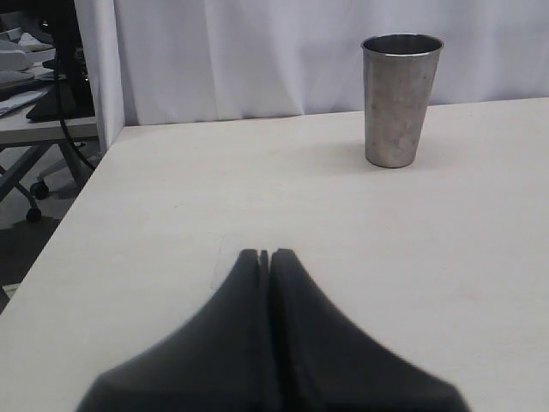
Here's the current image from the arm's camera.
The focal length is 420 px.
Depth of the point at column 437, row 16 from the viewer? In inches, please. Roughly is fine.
24 inches
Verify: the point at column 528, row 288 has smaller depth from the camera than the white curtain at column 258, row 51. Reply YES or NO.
YES
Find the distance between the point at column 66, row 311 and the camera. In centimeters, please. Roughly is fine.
37 centimeters
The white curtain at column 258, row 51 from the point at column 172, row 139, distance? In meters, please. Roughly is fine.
0.19 meters
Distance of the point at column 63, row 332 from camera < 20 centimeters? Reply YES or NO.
NO
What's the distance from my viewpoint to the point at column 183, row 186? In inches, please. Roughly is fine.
21 inches
